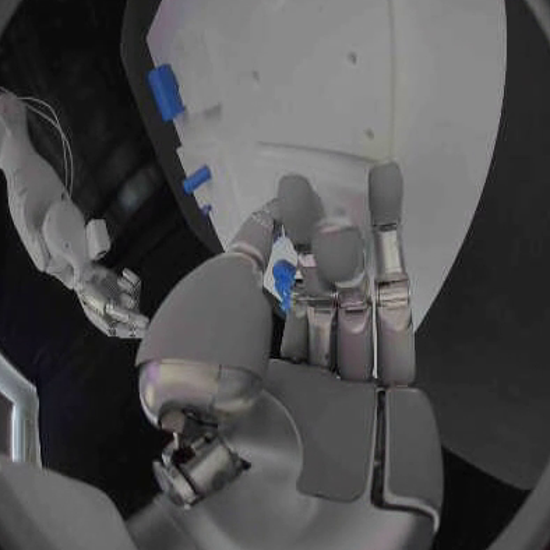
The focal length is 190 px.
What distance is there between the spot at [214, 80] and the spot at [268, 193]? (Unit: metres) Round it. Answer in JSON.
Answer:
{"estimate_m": 0.10}
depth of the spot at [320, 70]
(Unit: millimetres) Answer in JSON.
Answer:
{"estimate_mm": 77}
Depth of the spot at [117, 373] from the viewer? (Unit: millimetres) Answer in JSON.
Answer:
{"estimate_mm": 736}
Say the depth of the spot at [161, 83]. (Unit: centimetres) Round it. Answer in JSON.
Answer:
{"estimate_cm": 15}
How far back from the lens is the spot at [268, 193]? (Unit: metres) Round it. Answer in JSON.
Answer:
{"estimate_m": 0.17}
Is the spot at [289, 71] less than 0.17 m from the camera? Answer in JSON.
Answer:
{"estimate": true}
